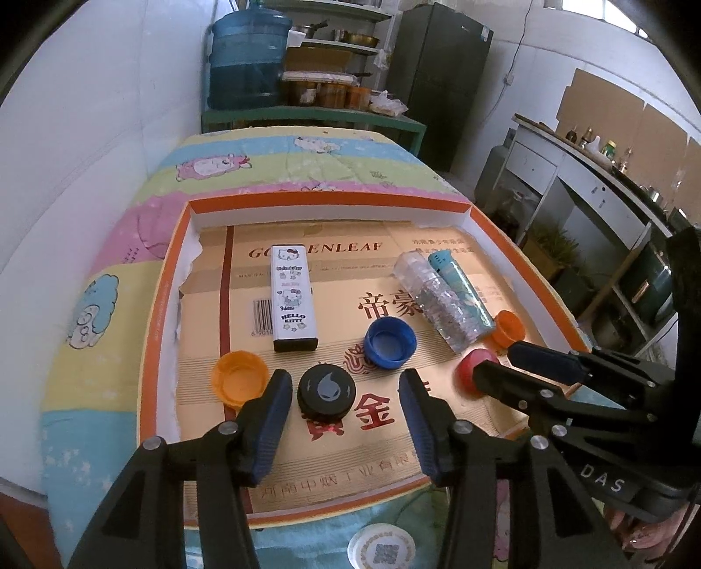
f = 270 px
depth reading for point (168, 314) (inches): 5.3
point (203, 130)/point (525, 246) closer to camera: point (203, 130)
depth to point (472, 388) (inches): 5.9
point (571, 307) behind point (539, 364) (depth) (inches): 29.9
distance from camera to point (454, 127) (inches): 66.0
distance point (168, 314) to point (472, 388) (inches): 7.5
